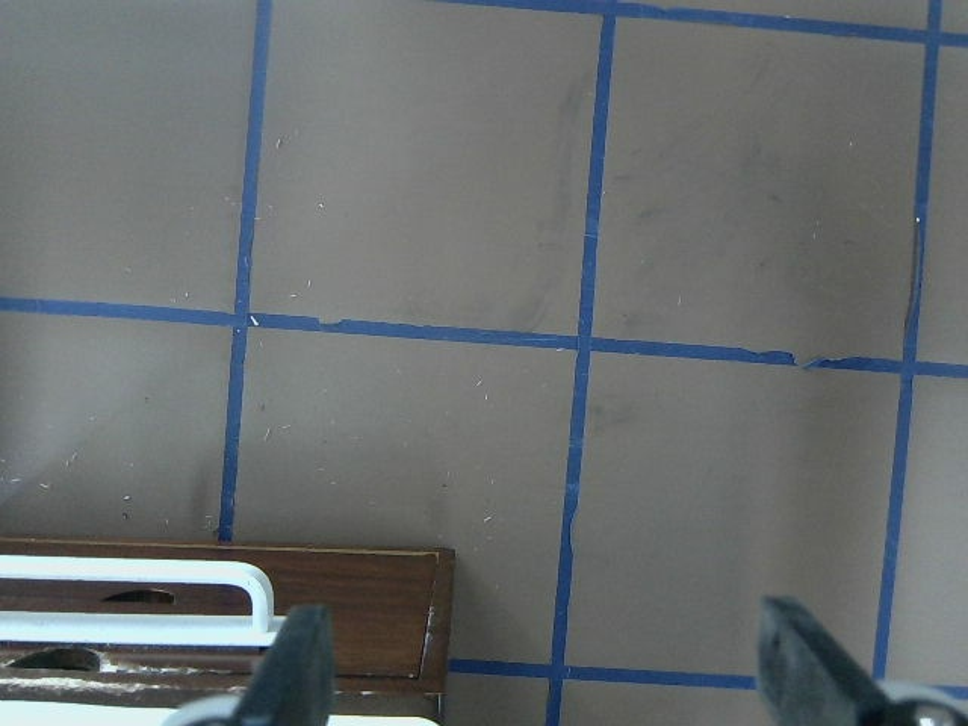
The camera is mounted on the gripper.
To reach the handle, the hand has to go left.
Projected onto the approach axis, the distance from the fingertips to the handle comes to 8 inches.
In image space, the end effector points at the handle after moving down.
